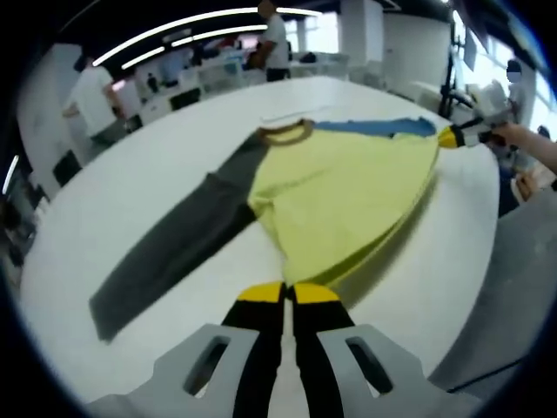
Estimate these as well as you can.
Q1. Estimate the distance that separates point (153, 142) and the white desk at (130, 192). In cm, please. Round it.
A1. Around 27 centimeters.

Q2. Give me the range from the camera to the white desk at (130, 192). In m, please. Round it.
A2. Around 0.30 meters.

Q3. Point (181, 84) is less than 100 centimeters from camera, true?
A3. No.

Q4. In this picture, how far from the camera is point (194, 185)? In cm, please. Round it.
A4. Around 29 centimeters.

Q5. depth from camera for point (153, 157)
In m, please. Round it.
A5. Around 0.40 meters.

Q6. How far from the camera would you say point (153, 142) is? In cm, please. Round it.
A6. Around 48 centimeters.

